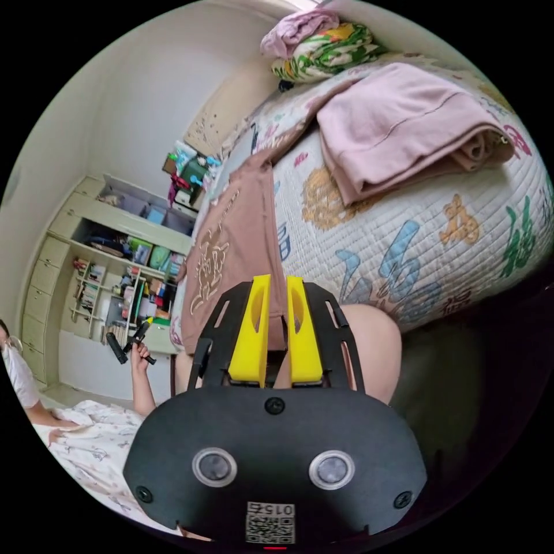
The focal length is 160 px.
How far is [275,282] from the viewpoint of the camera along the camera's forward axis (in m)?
0.351

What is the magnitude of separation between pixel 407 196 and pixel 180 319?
3.859 ft

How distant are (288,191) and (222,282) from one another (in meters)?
0.347

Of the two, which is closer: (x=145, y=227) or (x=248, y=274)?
(x=248, y=274)

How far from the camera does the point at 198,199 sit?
2448 mm

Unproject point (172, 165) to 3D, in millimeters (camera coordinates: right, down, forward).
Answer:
(-1959, -2170, 2274)

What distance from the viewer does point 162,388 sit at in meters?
2.603

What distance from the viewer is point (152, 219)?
9.957ft

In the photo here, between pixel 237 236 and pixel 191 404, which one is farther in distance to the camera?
pixel 237 236

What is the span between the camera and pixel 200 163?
2.218 metres

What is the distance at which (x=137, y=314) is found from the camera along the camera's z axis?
8.195 ft

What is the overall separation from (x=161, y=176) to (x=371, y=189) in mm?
3926

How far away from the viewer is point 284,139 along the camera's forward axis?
20.51 inches

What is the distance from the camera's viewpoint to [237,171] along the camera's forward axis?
799 millimetres

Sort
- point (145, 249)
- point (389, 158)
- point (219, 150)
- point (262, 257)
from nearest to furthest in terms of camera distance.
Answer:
point (389, 158)
point (262, 257)
point (219, 150)
point (145, 249)

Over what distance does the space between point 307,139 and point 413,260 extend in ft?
1.702

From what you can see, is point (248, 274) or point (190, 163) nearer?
point (248, 274)

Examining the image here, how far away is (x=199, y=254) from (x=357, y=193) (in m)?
0.858

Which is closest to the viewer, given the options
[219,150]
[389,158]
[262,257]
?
[389,158]

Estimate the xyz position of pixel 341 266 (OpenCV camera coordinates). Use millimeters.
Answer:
(114, -23, 264)

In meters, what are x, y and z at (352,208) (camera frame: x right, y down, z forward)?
(0.141, -0.129, 0.259)

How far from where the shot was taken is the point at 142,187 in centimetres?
257.2

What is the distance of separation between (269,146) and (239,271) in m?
0.632
